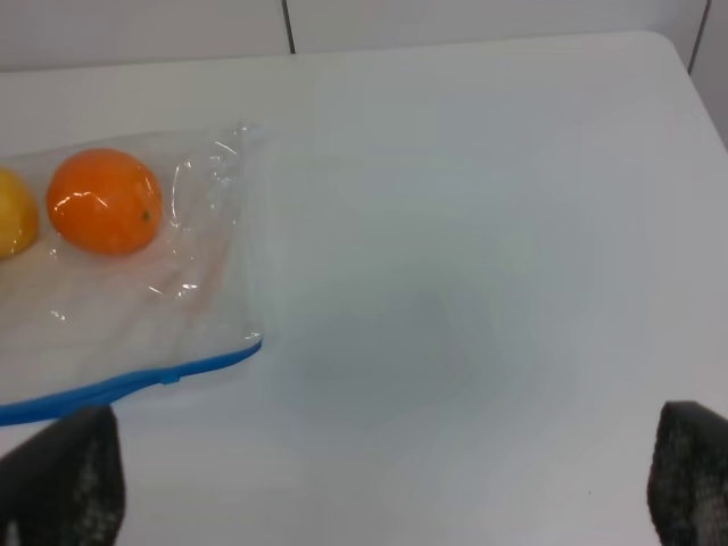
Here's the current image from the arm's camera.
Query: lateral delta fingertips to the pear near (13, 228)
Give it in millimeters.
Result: 236 mm to the left
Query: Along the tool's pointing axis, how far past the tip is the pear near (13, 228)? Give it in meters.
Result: 0.366 m
